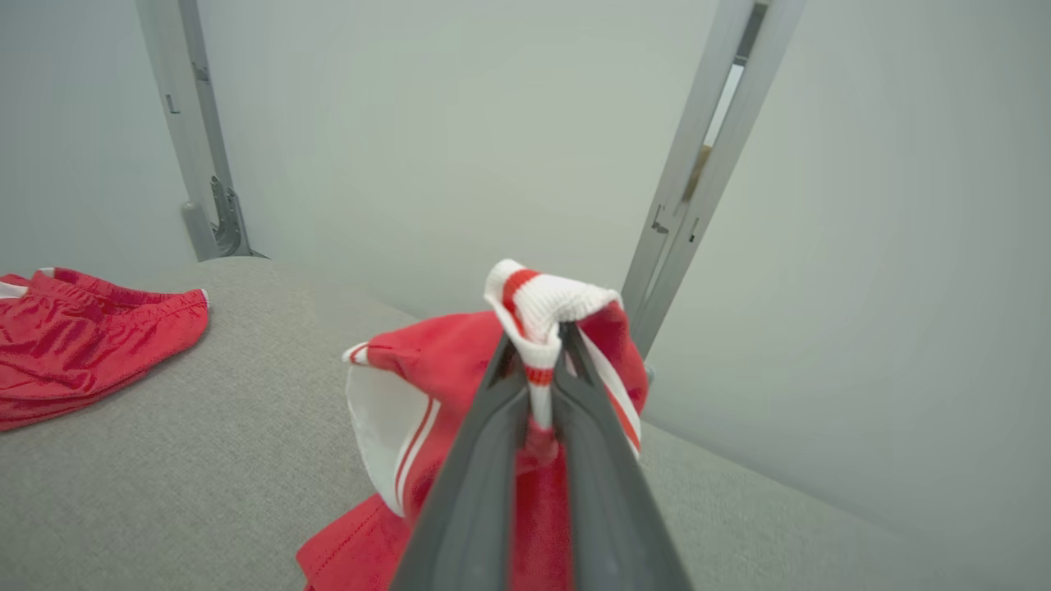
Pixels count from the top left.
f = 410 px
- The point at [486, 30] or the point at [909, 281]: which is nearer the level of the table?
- The point at [909, 281]
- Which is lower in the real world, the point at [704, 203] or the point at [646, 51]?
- The point at [704, 203]
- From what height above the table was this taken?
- Approximately 29.5 cm
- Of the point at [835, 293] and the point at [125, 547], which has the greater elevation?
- The point at [835, 293]
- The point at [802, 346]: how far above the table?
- Approximately 2.2 cm
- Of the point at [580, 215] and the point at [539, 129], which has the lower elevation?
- The point at [580, 215]
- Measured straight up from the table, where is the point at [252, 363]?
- Approximately 0.0 cm
